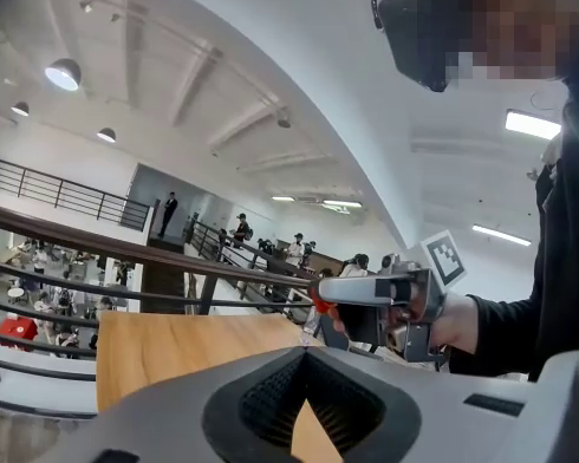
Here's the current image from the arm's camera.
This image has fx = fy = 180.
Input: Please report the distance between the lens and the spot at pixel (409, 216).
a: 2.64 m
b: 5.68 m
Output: a
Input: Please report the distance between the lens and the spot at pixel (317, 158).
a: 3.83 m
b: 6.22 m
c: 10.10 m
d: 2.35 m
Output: a
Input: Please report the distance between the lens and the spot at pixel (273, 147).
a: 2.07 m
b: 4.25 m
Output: b
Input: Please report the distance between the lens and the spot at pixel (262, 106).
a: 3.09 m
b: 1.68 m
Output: a
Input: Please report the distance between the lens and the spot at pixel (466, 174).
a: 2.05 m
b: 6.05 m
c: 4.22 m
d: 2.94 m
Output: a
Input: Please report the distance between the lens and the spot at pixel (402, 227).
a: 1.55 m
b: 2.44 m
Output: b
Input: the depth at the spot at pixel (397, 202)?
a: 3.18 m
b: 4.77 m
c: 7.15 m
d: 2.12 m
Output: d
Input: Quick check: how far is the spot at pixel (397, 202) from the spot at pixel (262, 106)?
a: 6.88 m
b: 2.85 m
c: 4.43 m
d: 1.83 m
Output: b
